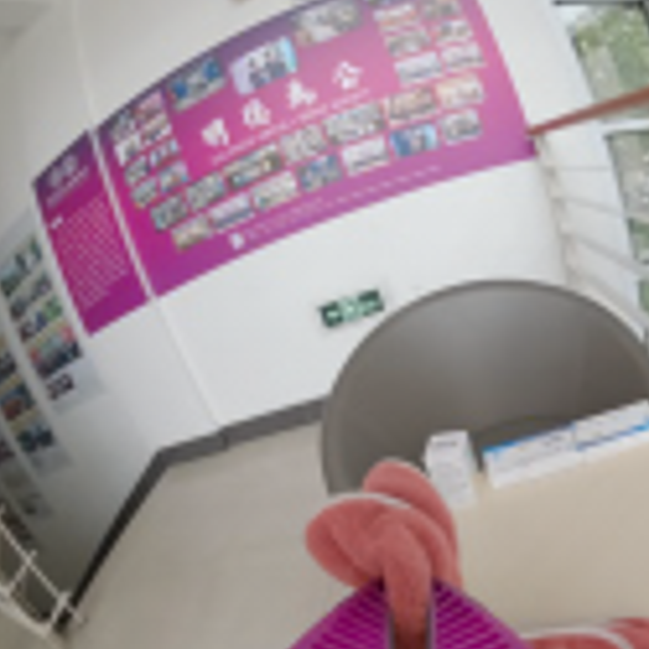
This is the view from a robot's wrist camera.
**Question:** Locate a curved grey partition and estimate the distance from the camera (m).
**Answer:** (464, 360), 1.07 meters

**Question:** Give the pixel coordinates of a pale floor.
**Answer:** (194, 610)

**Question:** Compared to the spot at pixel (625, 443), how much farther from the lens is the spot at pixel (168, 340)? In m, please.
**Answer:** 2.25 meters

